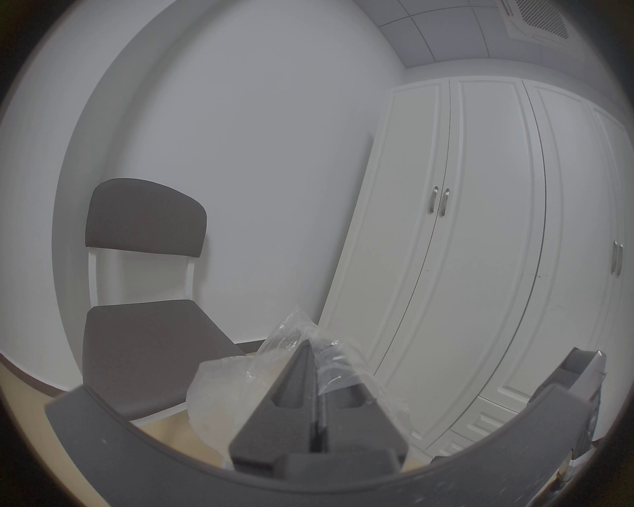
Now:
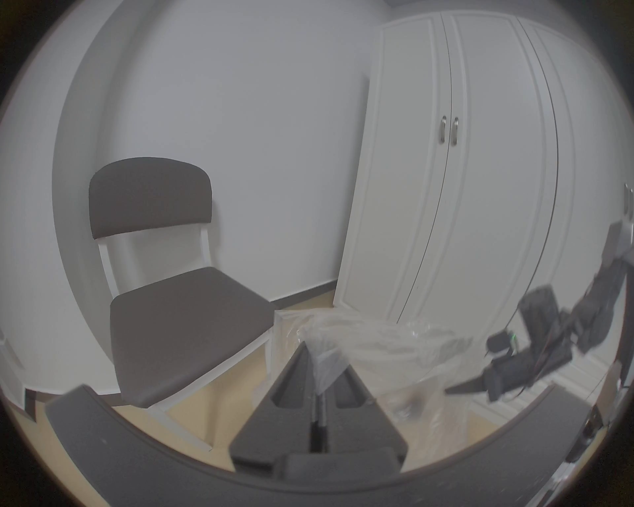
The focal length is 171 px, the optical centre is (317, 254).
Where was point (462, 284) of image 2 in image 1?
[437, 350]
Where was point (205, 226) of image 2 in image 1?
[193, 260]
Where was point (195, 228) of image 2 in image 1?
[183, 259]
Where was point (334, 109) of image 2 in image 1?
[336, 166]
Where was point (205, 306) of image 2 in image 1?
[178, 341]
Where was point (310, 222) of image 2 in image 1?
[297, 270]
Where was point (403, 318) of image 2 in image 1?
[376, 378]
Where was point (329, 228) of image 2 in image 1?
[315, 278]
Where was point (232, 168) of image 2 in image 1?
[230, 208]
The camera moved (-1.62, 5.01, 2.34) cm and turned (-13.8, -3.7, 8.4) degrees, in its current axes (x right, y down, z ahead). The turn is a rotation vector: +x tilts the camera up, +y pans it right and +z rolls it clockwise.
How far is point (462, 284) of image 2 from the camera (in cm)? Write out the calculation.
Match in image 1: (437, 350)
Lens distortion: too large to triangulate
Depth ≈ 49.0 cm
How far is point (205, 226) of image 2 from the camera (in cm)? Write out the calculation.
Match in image 1: (193, 260)
Lens distortion: too large to triangulate
Depth ≈ 53.9 cm
